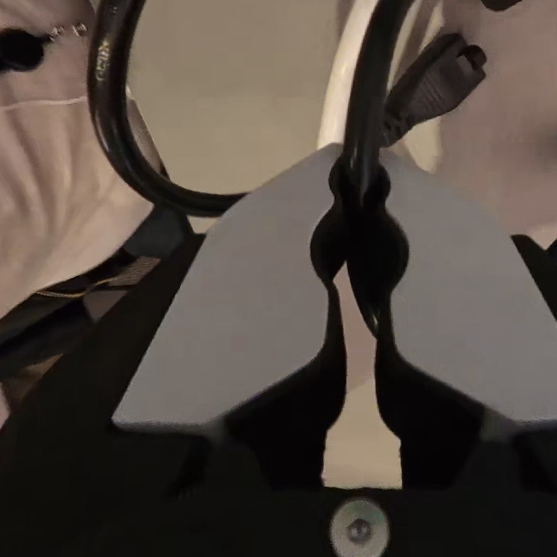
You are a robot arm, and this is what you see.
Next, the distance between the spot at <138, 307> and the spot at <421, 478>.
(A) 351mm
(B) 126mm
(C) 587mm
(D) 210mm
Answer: (A)
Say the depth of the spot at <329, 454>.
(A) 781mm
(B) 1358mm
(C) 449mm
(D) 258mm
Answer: (C)
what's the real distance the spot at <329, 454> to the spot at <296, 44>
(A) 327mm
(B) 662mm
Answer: (A)
